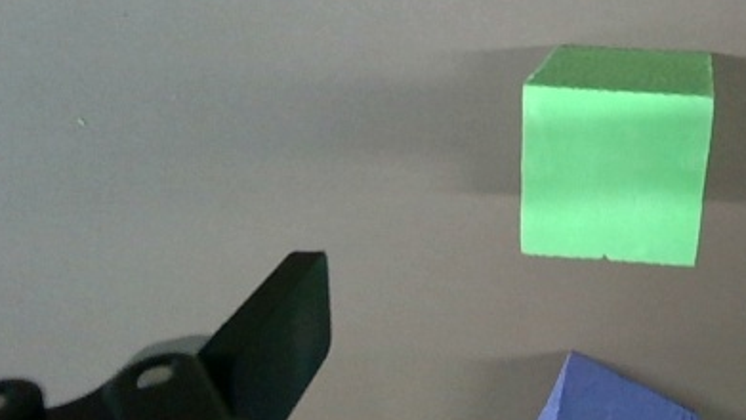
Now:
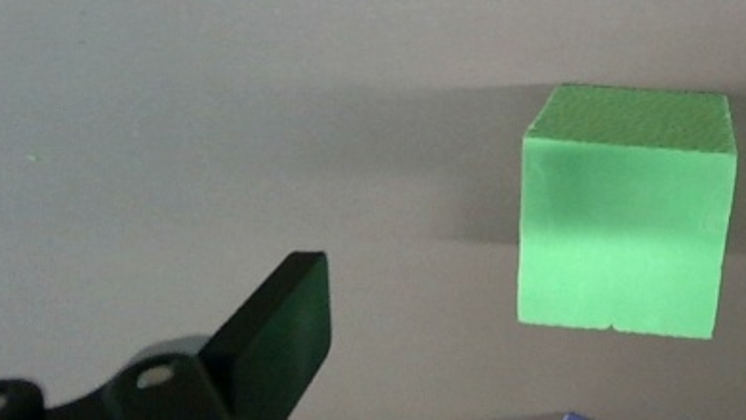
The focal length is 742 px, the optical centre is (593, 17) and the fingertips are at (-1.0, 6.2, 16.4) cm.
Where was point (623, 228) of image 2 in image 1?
[614, 167]
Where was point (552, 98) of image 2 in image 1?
[551, 55]
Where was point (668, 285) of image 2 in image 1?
[655, 217]
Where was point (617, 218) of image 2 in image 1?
[608, 158]
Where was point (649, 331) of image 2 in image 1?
[638, 259]
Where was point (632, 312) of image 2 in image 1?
[623, 242]
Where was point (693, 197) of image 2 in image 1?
[676, 137]
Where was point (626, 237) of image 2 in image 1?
[617, 175]
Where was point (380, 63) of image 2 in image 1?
[394, 30]
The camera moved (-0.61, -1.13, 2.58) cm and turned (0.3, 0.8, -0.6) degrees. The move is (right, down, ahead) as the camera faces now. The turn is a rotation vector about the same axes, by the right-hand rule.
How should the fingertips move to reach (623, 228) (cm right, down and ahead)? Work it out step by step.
Same point in image 1: (614, 167)
Lens distortion: small
With the camera's turn undone = (614, 167) rotated by (-0.3, -0.8, 0.6) degrees = (602, 171)
Parallax in y = 171 - 228 = -57 px
Pixels from centre = 171 - 17 = 154 px
Depth = (focal length · move down - pixels from centre · move ahead) / parallax = (742 · (-1.13) - 154 · 2.58) / (-57) = (-838.46 - 397.32) / (-57) = -1235.78 / (-57) = 21.7 cm
Right of the camera = (x - centre x) · depth / focal length = (623 - 593) · 21.7 / 742 = 0.9 cm
Down from the camera = (y - centre y) · depth / focal length = (228 - 17) · 21.7 / 742 = 6.2 cm
Offset = (right, down, depth) - fingertips = (0.9, 6.2, 21.7) - (-1.0, 6.2, 16.4) = (1.9, 0.0, 5.3) cm
Between the fingers? no
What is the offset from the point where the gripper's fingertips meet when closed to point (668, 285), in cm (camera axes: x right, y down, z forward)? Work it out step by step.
Same point in image 1: (655, 217)
Lens distortion: small
With the camera's turn undone = (655, 217) rotated by (-0.3, -0.8, 0.6) degrees = (643, 222)
Parallax in y = 222 - 285 = -63 px
Pixels from centre = 222 - 17 = 205 px
Depth = (focal length · move down - pixels from centre · move ahead) / parallax = (742 · (-1.13) - 205 · 2.58) / (-63) = (-838.46 - 528.9) / (-63) = -1367.36 / (-63) = 21.7 cm
Right of the camera = (x - centre x) · depth / focal length = (668 - 593) · 21.7 / 742 = 2.2 cm
Down from the camera = (y - centre y) · depth / focal length = (285 - 17) · 21.7 / 742 = 7.8 cm
Offset = (right, down, depth) - fingertips = (2.2, 7.8, 21.7) - (-1.0, 6.2, 16.4) = (3.2, 1.6, 5.3) cm
Between the fingers? no
